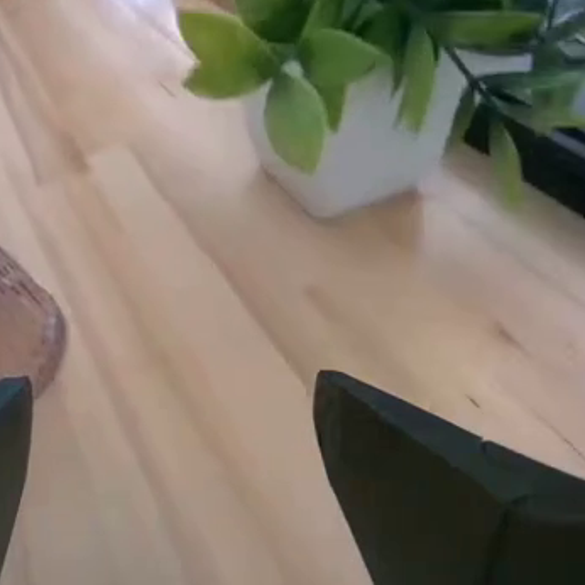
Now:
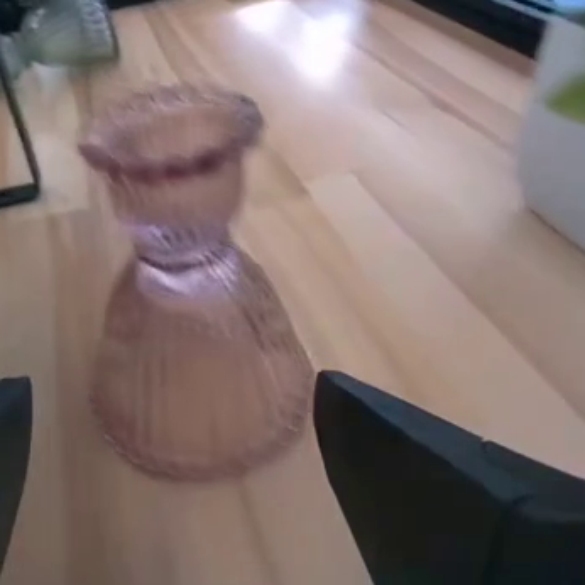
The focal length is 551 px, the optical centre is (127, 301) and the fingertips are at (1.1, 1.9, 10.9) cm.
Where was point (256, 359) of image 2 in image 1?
out of view
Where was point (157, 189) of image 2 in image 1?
out of view
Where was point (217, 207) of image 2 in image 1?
out of view
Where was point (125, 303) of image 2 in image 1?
out of view
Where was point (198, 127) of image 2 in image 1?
out of view
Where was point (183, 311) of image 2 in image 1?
out of view
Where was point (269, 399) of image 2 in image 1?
[15, 344]
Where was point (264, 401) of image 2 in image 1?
[11, 347]
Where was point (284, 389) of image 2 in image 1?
[29, 331]
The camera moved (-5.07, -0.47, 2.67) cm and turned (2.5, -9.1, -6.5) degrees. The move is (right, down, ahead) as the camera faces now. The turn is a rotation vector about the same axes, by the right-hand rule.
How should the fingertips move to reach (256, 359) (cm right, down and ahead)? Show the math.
Match in image 1: out of view, so can't triangulate
Depth by eye ≈ 14.7 cm
Right of the camera = (x - centre x) × depth / focal length = (256 - 127) × 14.7 / 551 = 3.4 cm
Down from the camera = (y - centre y) × depth / focal length = (359 - 301) × 14.7 / 551 = 1.5 cm
Offset = (right, down, depth) - fingertips = (3.4, 1.5, 14.7) - (1.1, 1.9, 10.9) = (2.3, -0.4, 3.8) cm
Between the fingers? no
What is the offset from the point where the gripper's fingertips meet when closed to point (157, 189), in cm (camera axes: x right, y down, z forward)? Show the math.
Match in image 1: out of view, so can't triangulate
Depth by eye ≈ 11.2 cm
Right of the camera = (x - centre x) × depth / focal length = (157 - 127) × 11.2 / 551 = 0.6 cm
Down from the camera = (y - centre y) × depth / focal length = (189 - 301) × 11.2 / 551 = -2.3 cm
Offset = (right, down, depth) - fingertips = (0.6, -2.3, 11.2) - (1.1, 1.9, 10.9) = (-0.5, -4.2, 0.3) cm
Between the fingers? no
